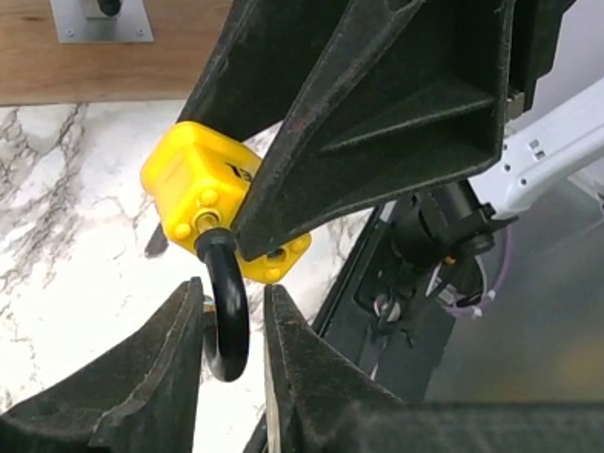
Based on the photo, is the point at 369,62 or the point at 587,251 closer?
the point at 369,62

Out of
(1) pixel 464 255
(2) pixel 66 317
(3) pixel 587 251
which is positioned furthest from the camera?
(3) pixel 587 251

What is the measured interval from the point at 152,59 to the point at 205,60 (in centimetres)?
6.0

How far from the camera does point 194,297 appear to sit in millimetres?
129

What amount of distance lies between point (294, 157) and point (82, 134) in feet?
1.57

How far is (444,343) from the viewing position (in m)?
0.66

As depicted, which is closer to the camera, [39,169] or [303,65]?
[303,65]

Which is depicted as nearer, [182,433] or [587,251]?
[182,433]

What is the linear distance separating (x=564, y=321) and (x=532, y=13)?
2.178 feet

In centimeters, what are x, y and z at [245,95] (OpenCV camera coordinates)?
(-1.8, -4.2, 19.1)

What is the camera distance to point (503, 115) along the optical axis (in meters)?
0.17

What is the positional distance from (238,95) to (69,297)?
38.0 cm

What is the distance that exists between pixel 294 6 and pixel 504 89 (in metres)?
0.07

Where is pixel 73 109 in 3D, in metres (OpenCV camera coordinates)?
(-0.228, -0.116, 0.583)

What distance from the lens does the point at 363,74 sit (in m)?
0.14

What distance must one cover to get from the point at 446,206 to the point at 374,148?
420 mm

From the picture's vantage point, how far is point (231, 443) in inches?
20.36

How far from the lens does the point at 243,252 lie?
6.54 inches

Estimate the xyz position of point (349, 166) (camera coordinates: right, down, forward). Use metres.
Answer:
(0.013, -0.017, 0.169)

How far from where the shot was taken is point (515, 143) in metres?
0.53

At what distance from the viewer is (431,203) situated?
589mm

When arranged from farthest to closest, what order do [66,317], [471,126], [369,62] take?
[66,317]
[471,126]
[369,62]

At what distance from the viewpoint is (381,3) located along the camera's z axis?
0.14 metres
